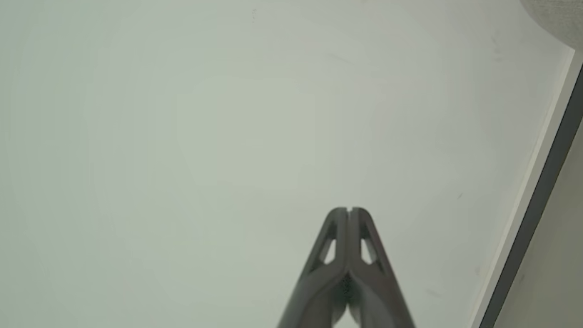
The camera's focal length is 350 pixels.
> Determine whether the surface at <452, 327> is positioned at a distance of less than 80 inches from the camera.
Yep.
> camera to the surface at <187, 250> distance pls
~31.2 inches.
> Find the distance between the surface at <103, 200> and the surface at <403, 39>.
~25.3 inches.
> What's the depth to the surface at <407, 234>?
~28.7 inches.
